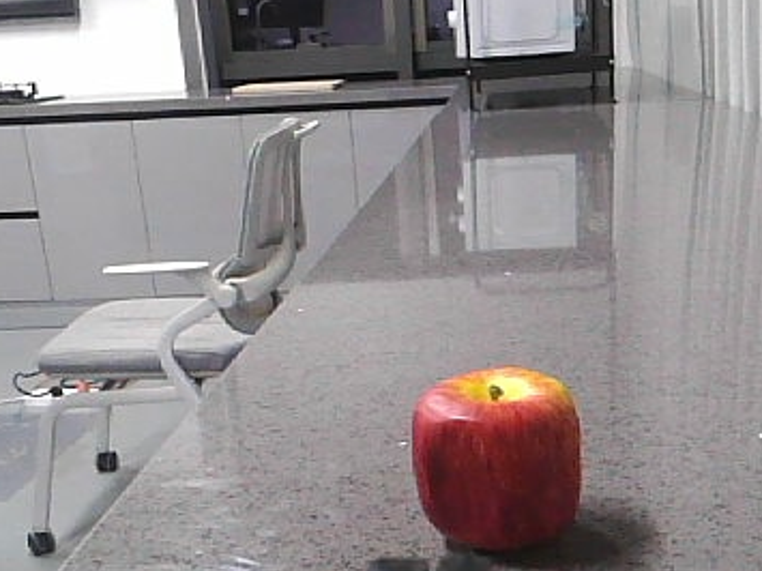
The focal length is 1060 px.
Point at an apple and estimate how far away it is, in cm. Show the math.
Location: (494, 430)
Edges: (496, 368), (496, 550)
Span in pixels = 550 - 368 = 182 px
Physical span ≈ 7.4 cm
Depth = focal length × physical span / span in pixels = 1060 × 7.4 / 182 = 43.1 cm
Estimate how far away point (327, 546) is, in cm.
43.5
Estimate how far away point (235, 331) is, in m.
2.33
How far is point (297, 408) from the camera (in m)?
0.60
